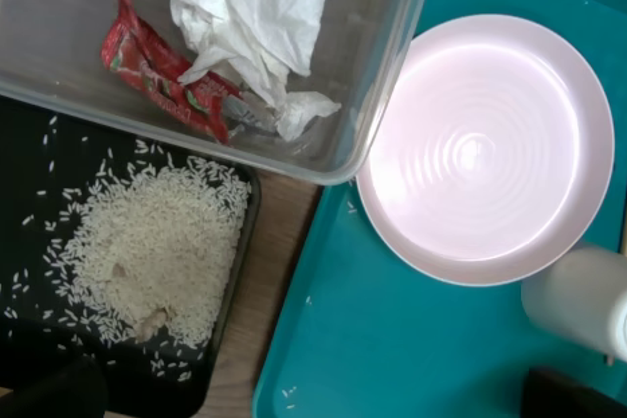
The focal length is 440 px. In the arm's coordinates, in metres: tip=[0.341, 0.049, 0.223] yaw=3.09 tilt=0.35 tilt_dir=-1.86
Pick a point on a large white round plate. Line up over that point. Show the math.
Large white round plate: at (485, 172)
Spot straight below the gripper: (288, 237)
Gap right in the picture ~ 0.145 m
Gap up in the picture ~ 0.050 m
Picture right, in the arm's axes = (cos(yaw), sin(yaw)) = (cos(3.09), sin(3.09)) = (-0.999, 0.052)
Picture up, in the arm's axes = (-sin(yaw), cos(yaw)) = (-0.052, -0.999)
Move = gap right * picture right + gap up * picture up = 0.145 * (-0.999, 0.052) + 0.050 * (-0.052, -0.999) = (-0.147, -0.042) m
New position = tip + move = (0.341, 0.049) + (-0.147, -0.042) = (0.194, 0.007) m
Distance to move = sqrt((-0.147)**2 + (-0.042)**2) = 0.153 m
Lined up before moving (within 0.02 m)? 0.153 >= 0.02, so no
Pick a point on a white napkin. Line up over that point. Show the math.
White napkin: at (250, 23)
Spot straight below the gripper: (288, 237)
Gap right in the picture ~ -0.023 m
Gap up in the picture ~ 0.132 m
Picture right, in the arm's axes = (cos(yaw), sin(yaw)) = (cos(3.09), sin(3.09)) = (-0.999, 0.052)
Picture up, in the arm's axes = (-sin(yaw), cos(yaw)) = (-0.052, -0.999)
Move = gap right * picture right + gap up * picture up = -0.023 * (-0.999, 0.052) + 0.132 * (-0.052, -0.999) = (0.016, -0.133) m
New position = tip + move = (0.341, 0.049) + (0.016, -0.133) = (0.357, -0.084) m
Distance to move = sqrt(0.016**2 + (-0.133)**2) = 0.134 m
Lined up before moving (within 0.02 m)? 0.134 >= 0.02, so no
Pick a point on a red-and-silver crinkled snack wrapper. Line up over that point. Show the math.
Red-and-silver crinkled snack wrapper: at (140, 57)
Spot straight below the gripper: (288, 237)
Gap right in the picture ~ -0.086 m
Gap up in the picture ~ 0.112 m
Picture right, in the arm's axes = (cos(yaw), sin(yaw)) = (cos(3.09), sin(3.09)) = (-0.999, 0.052)
Picture up, in the arm's axes = (-sin(yaw), cos(yaw)) = (-0.052, -0.999)
Move = gap right * picture right + gap up * picture up = -0.086 * (-0.999, 0.052) + 0.112 * (-0.052, -0.999) = (0.080, -0.116) m
New position = tip + move = (0.341, 0.049) + (0.080, -0.116) = (0.421, -0.067) m
Distance to move = sqrt(0.080**2 + (-0.116)**2) = 0.141 m
Lined up before moving (within 0.02 m)? 0.141 >= 0.02, so no
